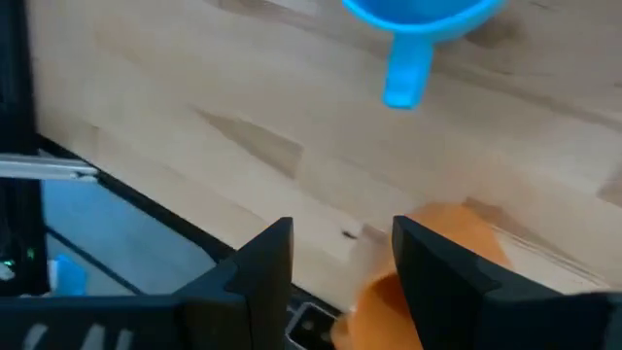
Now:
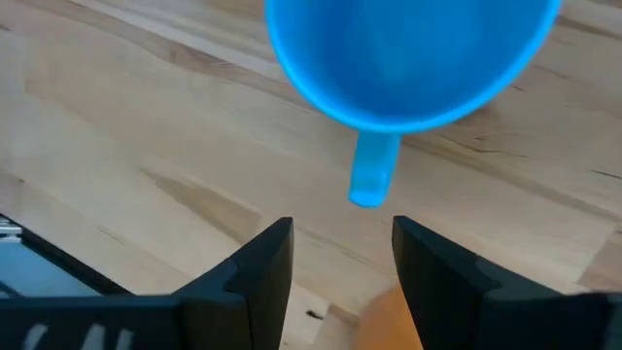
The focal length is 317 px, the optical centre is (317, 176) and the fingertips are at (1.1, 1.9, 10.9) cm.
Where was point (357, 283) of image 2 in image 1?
[388, 206]
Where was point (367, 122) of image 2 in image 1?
[399, 23]
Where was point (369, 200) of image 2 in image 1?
[402, 101]
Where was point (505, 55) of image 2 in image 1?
out of view
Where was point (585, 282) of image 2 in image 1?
[605, 196]
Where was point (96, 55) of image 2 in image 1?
[155, 7]
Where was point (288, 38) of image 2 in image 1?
out of view
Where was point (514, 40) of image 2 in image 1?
out of view
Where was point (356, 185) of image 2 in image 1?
[390, 88]
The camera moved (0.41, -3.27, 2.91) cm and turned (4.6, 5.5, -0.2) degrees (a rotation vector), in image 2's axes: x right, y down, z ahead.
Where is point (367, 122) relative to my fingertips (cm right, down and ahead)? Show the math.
Match in image 1: (399, 23)
Lens distortion: small
With the camera's turn undone = (399, 23) rotated by (-4.6, -5.5, 0.2) degrees = (365, 56)
Shift in y = 56 - 122 = -66 px
Pixels from centre = 56 - 176 = -120 px
Depth = (focal length * move down - pixels from centre * move ahead) / shift = (317 * (-3.27) - (-120) * 2.91) / (-66) = (-1036.59 - (-349.2)) / (-66) = -687.39 / (-66) = 10.4 cm
Right of the camera = (x - centre x) * depth / focal length = (367 - 317) * 10.4 / 317 = 1.6 cm
Down from the camera = (y - centre y) * depth / focal length = (122 - 176) * 10.4 / 317 = -1.8 cm
From the fingertips = (right, down, depth) - fingertips = (1.6, -1.8, 10.4) - (1.1, 1.9, 10.9) = (0.5, -3.7, -0.5) cm
Between the fingers? no
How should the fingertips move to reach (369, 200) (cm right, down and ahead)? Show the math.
Match in image 1: (402, 101)
Lens distortion: small
With the camera's turn undone = (402, 101) rotated by (-4.6, -5.5, 0.2) degrees = (369, 129)
Shift in y = 129 - 200 = -71 px
Pixels from centre = 129 - 176 = -47 px
Depth = (focal length * move down - pixels from centre * move ahead) / shift = (317 * (-3.27) - (-47) * 2.91) / (-71) = (-1036.59 - (-136.77)) / (-71) = -899.82 / (-71) = 12.7 cm
Right of the camera = (x - centre x) * depth / focal length = (369 - 317) * 12.7 / 317 = 2.1 cm
Down from the camera = (y - centre y) * depth / focal length = (200 - 176) * 12.7 / 317 = 1.0 cm
From the fingertips = (right, down, depth) - fingertips = (2.1, 1.0, 12.7) - (1.1, 1.9, 10.9) = (1.0, -0.9, 1.8) cm
Between the fingers? no
